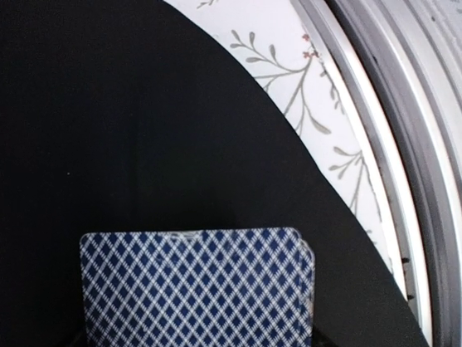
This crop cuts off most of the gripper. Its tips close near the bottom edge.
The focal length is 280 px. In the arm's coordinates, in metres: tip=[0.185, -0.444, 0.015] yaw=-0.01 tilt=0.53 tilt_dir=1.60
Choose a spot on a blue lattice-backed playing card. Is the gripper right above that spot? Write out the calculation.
Blue lattice-backed playing card: pixel (197, 315)
Where the gripper would land: (195, 338)
Error right in the picture: about 0.001 m
Error up in the picture: about 0.018 m
Picture right, in the arm's axes = (cos(yaw), sin(yaw)) = (cos(-0.01), sin(-0.01)) = (1.000, -0.010)
Picture up, in the arm's axes = (-sin(yaw), cos(yaw)) = (0.010, 1.000)
Move = error right * picture right + error up * picture up = 0.001 * (1.000, -0.010) + 0.018 * (0.010, 1.000) = (0.001, 0.018) m
Target = tip + move = (0.185, -0.444) + (0.001, 0.018) = (0.186, -0.426) m
Distance to move = sqrt(0.001^2 + 0.018^2) = 0.018 m
Lined up (within 0.02 m)? 0.018 < 0.02, so yes
